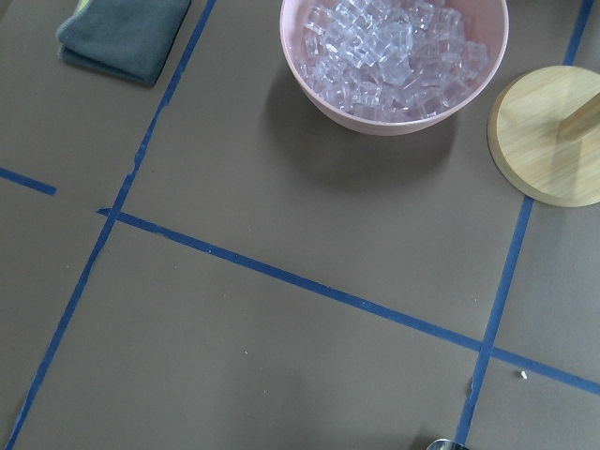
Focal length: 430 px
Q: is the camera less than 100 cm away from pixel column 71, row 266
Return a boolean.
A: true
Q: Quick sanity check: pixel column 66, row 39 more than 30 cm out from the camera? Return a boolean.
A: true
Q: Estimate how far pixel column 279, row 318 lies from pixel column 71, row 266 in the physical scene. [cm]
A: Somewhere around 22.4 cm.
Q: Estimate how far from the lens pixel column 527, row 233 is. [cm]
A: Looks like 43.4 cm.
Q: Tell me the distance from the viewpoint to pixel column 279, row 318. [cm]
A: Roughly 43.0 cm.
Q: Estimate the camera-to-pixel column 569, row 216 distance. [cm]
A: I'd estimate 43.5 cm.
